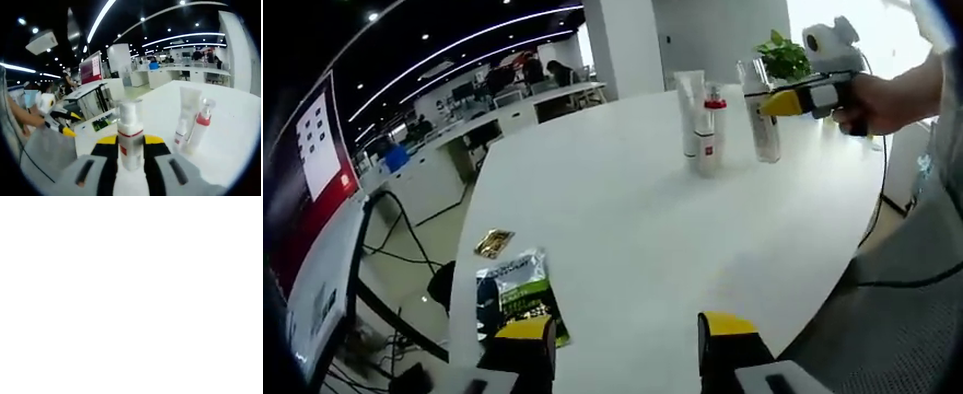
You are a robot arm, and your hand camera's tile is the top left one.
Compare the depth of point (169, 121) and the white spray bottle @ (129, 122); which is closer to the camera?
white spray bottle @ (129, 122)

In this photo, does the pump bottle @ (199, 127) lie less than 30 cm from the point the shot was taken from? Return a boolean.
true

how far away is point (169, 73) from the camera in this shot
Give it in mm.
2449

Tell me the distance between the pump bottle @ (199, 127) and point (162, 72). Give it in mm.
2647

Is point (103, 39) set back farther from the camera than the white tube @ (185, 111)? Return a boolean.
true

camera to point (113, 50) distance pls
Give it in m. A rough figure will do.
4.11

